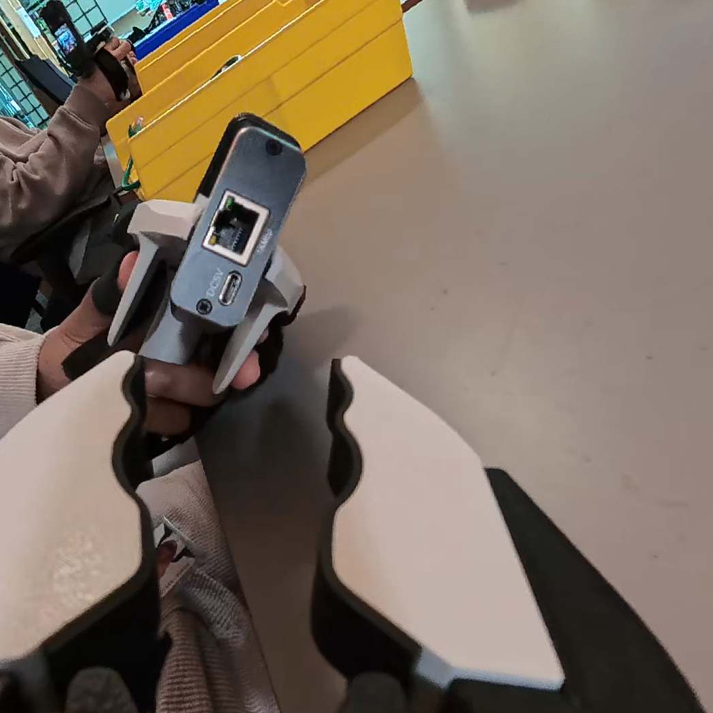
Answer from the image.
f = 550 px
Input: How far would I have to move to get from the worktop near (646, 232) to the surface at (452, 150) in a straight line? Reply in plain English.
Output: A straight line from the worktop near (646, 232) to the surface at (452, 150) would be 18 centimeters long.
Input: is the worktop near (646, 232) closer than 21 centimeters to the camera
Answer yes or no.
Output: no
Input: Tell me by how much the surface at (427, 194) is farther from the camera than the surface at (292, 568). Reply in plain English.
Output: Relative to the surface at (292, 568), the surface at (427, 194) is further back by 18 centimeters.
Input: The surface at (681, 358) to the surface at (607, 673), how far? Reply in plain English.
Output: Going straight from the surface at (681, 358) to the surface at (607, 673) covers 18 centimeters.
Input: The surface at (452, 150) is how far from the camera? Reply in plain English.
Output: The surface at (452, 150) is at a depth of 42 centimeters.
Input: Quick check: how far is the surface at (525, 676) from the surface at (50, 13)? Reply in plain English.
Output: The straight-line distance between the surface at (525, 676) and the surface at (50, 13) is 462 centimeters.
